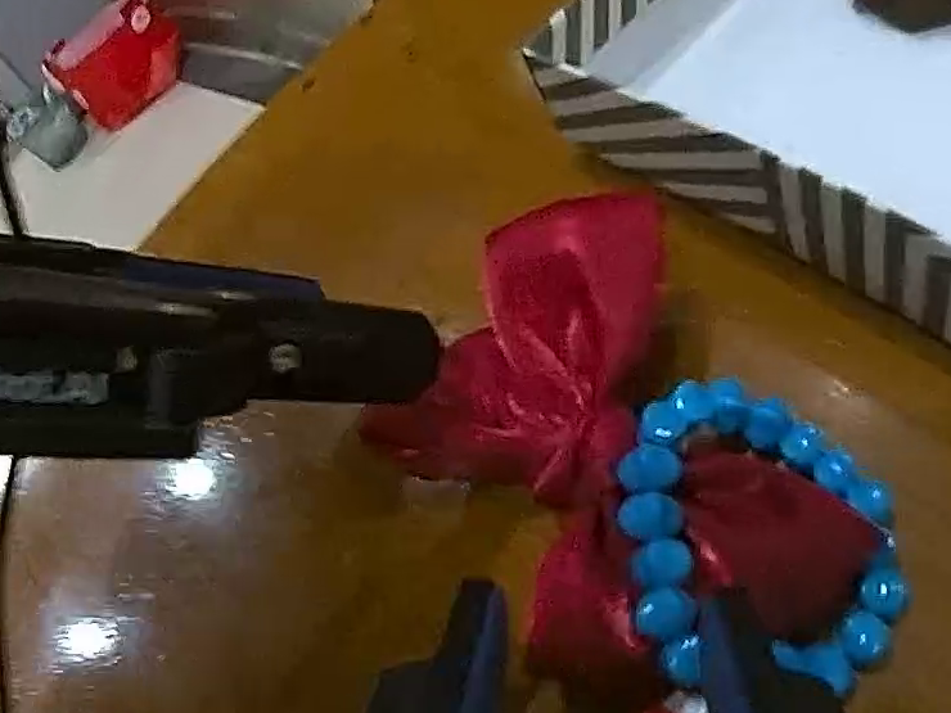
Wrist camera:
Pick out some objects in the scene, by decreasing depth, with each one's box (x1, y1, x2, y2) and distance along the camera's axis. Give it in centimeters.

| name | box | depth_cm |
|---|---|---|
| red fabric bow | [360, 193, 880, 708] | 16.3 |
| multicolored bead bracelet | [616, 378, 909, 698] | 14.1 |

